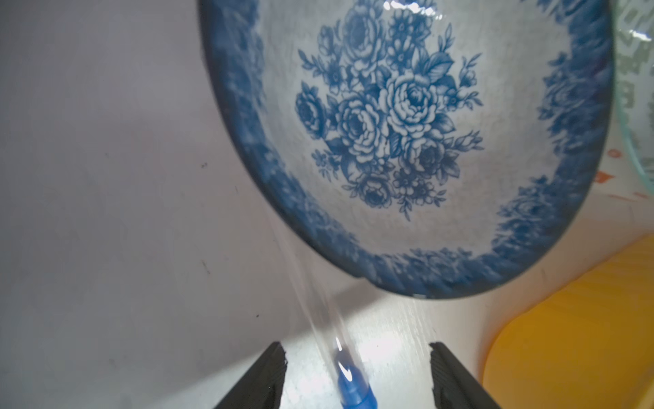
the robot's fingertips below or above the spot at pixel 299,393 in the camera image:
Above
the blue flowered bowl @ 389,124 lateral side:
Right
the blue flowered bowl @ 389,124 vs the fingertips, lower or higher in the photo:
Higher
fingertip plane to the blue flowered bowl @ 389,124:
5.0 centimeters
